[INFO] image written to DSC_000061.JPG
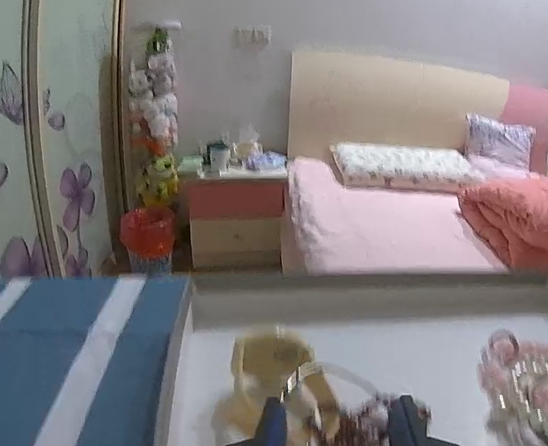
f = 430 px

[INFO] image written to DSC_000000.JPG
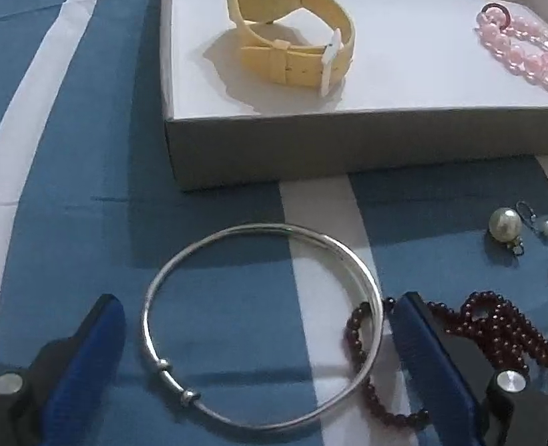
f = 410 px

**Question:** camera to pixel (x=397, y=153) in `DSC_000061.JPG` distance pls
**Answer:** It's about 1.97 meters away.

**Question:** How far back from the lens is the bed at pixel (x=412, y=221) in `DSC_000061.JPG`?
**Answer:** It's roughly 1.44 meters from the lens.

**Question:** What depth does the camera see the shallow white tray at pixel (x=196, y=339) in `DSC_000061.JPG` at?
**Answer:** I'd estimate 0.30 meters.

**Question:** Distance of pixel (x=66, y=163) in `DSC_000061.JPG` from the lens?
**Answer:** I'd estimate 1.56 meters.

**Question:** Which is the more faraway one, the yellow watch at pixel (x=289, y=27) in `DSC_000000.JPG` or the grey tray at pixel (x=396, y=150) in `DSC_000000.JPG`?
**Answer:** The farther one is the yellow watch.

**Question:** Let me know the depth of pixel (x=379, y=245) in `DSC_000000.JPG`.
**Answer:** Maybe 0.14 meters.

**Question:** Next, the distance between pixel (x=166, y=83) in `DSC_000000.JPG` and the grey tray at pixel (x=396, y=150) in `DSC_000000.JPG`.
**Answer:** Looks like 0.09 meters.

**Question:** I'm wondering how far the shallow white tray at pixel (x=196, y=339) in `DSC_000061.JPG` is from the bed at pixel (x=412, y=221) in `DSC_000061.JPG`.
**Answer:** It comes to 1.26 meters.

